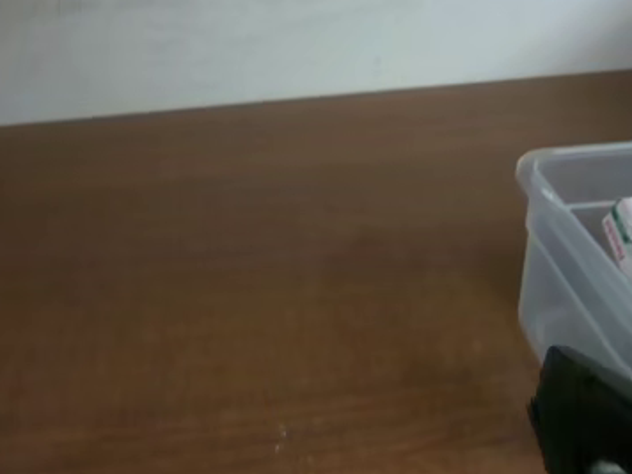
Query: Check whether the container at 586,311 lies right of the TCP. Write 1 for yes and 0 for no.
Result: 1
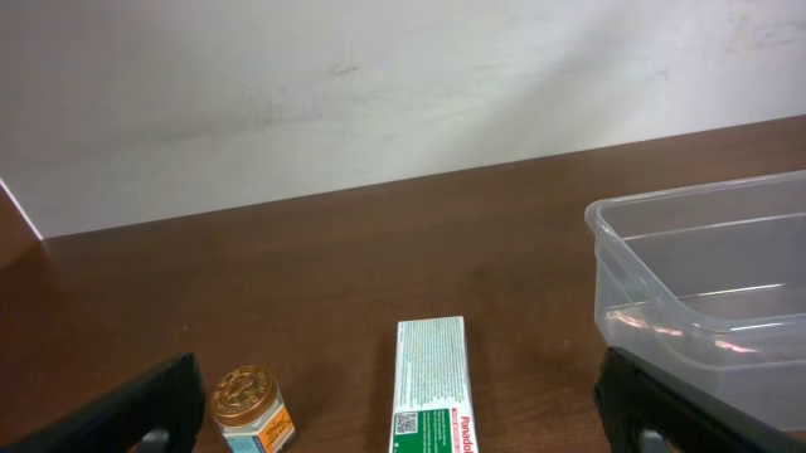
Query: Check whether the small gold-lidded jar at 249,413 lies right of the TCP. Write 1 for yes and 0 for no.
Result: 0
